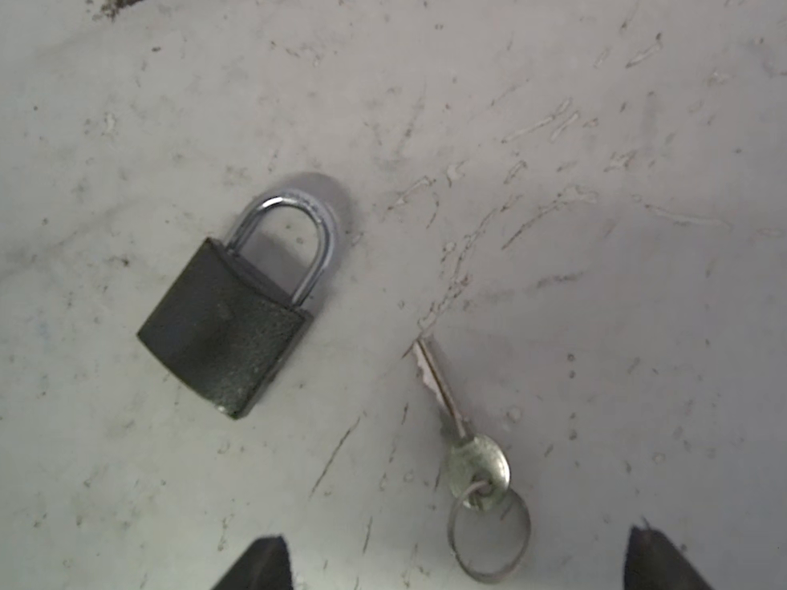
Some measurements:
**If the camera pans steadily, which direction, left or right, makes the black padlock seen at (223,329) drop out of view soonest? Format: JSON**
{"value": "right"}

**In Hebrew reading order, which of the silver key seen at (474,459) or the black padlock seen at (223,329) would be read first? Format: JSON**
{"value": "the silver key"}

**If you rotated this photo by 180 degrees, would the silver key seen at (474,459) be the higher of the two, compared with the black padlock seen at (223,329)? Format: JSON**
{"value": "yes"}

